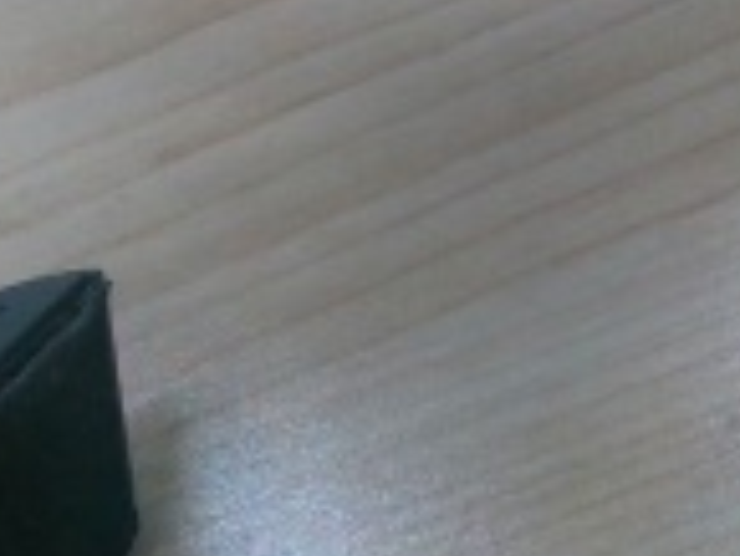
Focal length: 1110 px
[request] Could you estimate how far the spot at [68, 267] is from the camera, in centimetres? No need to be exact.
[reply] It's roughly 12 centimetres from the lens.
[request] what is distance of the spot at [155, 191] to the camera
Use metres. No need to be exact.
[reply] It's roughly 0.12 metres from the lens.
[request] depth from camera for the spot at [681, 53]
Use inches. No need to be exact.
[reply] The camera is 5 inches from the spot at [681, 53].
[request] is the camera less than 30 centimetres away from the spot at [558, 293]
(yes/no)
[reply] yes
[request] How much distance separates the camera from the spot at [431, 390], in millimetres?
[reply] About 112 millimetres.
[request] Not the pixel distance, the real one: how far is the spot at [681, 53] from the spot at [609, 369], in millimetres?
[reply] Estimated: 42 millimetres.
